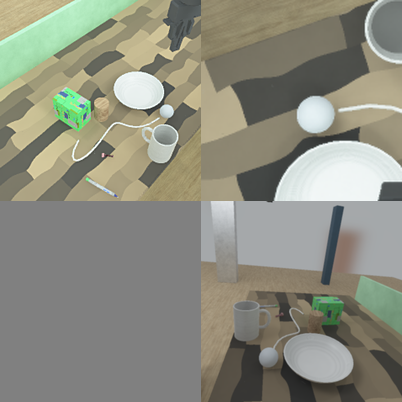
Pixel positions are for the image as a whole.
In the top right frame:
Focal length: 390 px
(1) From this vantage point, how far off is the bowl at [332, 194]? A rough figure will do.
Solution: 56 cm.
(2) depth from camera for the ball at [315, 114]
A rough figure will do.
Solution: 50 cm.
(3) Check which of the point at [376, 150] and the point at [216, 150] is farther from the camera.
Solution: The point at [216, 150].
